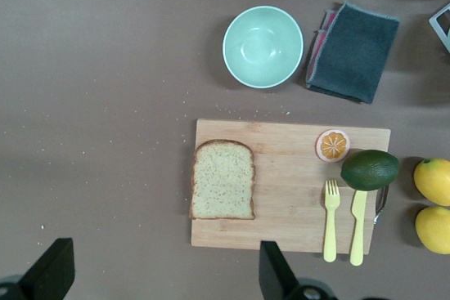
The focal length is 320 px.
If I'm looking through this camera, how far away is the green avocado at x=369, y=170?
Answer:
48.5 centimeters or so.
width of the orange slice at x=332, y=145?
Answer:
roughly 5.7 centimeters
